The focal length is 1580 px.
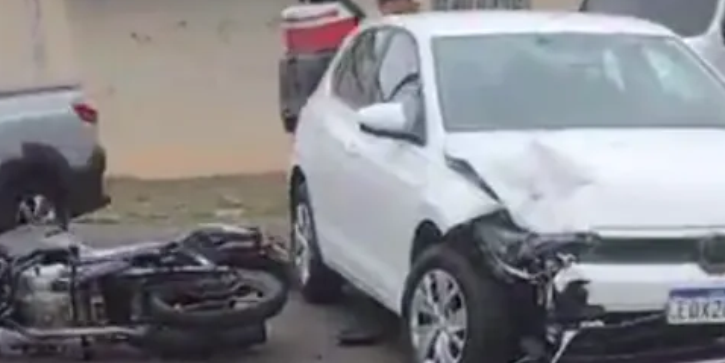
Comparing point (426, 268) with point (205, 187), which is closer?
point (426, 268)

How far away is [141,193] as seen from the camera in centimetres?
1401

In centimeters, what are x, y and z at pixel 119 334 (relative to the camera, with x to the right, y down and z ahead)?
(-103, 65, 672)

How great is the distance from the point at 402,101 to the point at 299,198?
1.57 meters

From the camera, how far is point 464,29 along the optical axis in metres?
6.98

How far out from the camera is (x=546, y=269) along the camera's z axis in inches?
213

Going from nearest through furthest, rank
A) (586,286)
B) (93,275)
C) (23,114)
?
(586,286)
(93,275)
(23,114)

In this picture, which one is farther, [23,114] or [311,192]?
[23,114]

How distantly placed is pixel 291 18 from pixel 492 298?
17.2 feet

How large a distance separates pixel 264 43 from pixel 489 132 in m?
9.18

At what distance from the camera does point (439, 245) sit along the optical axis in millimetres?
5958

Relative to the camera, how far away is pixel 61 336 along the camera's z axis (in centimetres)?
678

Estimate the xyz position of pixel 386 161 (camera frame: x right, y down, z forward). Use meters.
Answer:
(0.10, -0.08, 6.62)

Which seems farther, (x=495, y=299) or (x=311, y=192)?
(x=311, y=192)

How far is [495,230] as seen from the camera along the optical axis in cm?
564

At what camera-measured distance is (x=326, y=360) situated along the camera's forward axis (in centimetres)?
691

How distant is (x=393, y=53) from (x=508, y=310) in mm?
1947

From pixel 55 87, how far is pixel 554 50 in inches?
190

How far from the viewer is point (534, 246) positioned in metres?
5.47

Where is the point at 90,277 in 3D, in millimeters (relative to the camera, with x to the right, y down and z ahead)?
(-1153, 405, 6720)

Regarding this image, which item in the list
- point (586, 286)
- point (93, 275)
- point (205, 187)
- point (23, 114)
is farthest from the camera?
point (205, 187)

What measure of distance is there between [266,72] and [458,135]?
9.24 m

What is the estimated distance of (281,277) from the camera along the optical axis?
7057 millimetres
